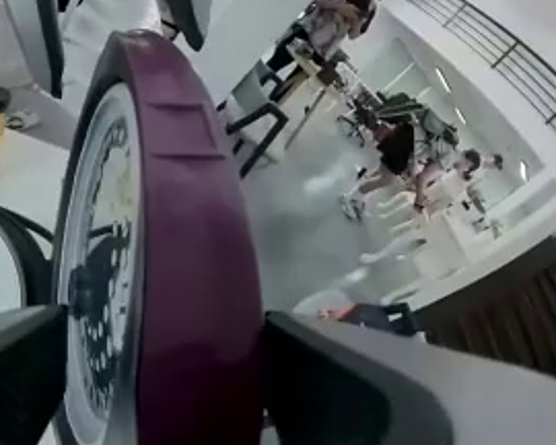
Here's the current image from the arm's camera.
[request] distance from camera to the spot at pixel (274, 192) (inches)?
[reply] 91.8 inches
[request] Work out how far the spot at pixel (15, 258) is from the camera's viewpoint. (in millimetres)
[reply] 242 millimetres
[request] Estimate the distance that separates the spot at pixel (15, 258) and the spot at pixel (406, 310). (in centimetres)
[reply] 121.5 centimetres
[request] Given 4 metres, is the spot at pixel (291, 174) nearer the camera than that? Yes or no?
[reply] yes
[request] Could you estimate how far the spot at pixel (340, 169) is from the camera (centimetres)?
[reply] 372.4 centimetres
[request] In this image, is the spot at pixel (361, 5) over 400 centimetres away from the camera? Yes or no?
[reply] no
